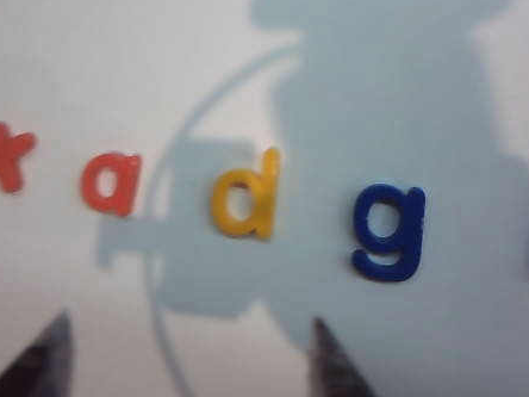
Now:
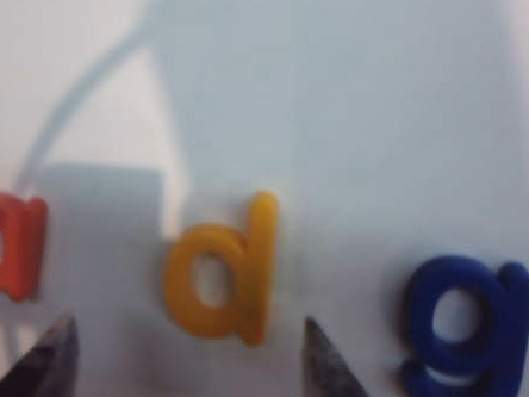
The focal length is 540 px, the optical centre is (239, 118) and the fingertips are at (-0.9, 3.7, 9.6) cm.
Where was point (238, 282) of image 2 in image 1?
[255, 202]
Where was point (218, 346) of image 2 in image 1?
[241, 243]
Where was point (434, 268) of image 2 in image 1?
[369, 190]
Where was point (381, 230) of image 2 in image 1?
[340, 171]
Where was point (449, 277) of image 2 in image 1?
[377, 194]
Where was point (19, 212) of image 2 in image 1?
[125, 163]
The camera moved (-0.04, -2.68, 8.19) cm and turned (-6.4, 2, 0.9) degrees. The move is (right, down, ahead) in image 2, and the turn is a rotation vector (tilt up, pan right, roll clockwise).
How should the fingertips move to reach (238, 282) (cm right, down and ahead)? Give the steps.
Match in image 1: (255, 202)
Lens distortion: small
With the camera's turn undone = (255, 202) rotated by (6.4, -2, -0.9) degrees = (237, 141)
Shift in y = 141 - 282 = -141 px
Pixels from centre = 141 - 118 = 23 px
Depth = (focal length * move down - pixels from centre * move ahead) / shift = (540 * (-2.68) - 23 * 8.19) / (-141) = (-1447.2 - 188.37) / (-141) = -1635.57 / (-141) = 11.6 cm
Right of the camera = (x - centre x) * depth / focal length = (238 - 239) * 11.6 / 540 = 0.0 cm
Down from the camera = (y - centre y) * depth / focal length = (282 - 118) * 11.6 / 540 = 3.5 cm
Offset = (right, down, depth) - fingertips = (0.0, 3.5, 11.6) - (-0.9, 3.7, 9.6) = (0.9, -0.2, 2.0) cm
Would the fingertips close on that exact spot? no
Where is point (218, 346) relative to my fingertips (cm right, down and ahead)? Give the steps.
Match in image 1: (241, 243)
Lens distortion: small
With the camera's turn undone = (241, 243) rotated by (6.4, -2, -0.9) degrees = (224, 181)
Shift in y = 181 - 346 = -165 px
Pixels from centre = 181 - 118 = 63 px
Depth = (focal length * move down - pixels from centre * move ahead) / shift = (540 * (-2.68) - 63 * 8.19) / (-165) = (-1447.2 - 515.97) / (-165) = -1963.17 / (-165) = 11.9 cm
Right of the camera = (x - centre x) * depth / focal length = (218 - 239) * 11.9 / 540 = -0.5 cm
Down from the camera = (y - centre y) * depth / focal length = (346 - 118) * 11.9 / 540 = 5.0 cm
Offset = (right, down, depth) - fingertips = (-0.5, 5.0, 11.9) - (-0.9, 3.7, 9.6) = (0.4, 1.3, 2.3) cm
Would the fingertips close on that exact spot? no
